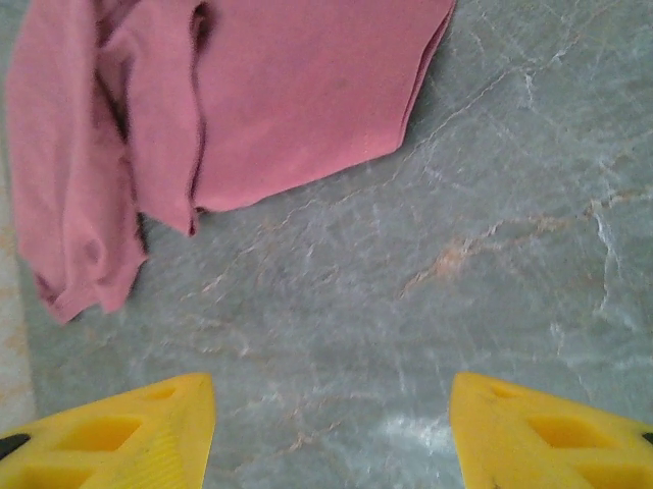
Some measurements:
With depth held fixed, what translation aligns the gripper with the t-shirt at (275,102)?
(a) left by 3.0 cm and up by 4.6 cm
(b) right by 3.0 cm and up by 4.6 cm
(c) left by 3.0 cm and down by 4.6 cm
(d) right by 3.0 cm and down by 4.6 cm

(a)

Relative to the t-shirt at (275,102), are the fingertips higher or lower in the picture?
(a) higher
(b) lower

(b)

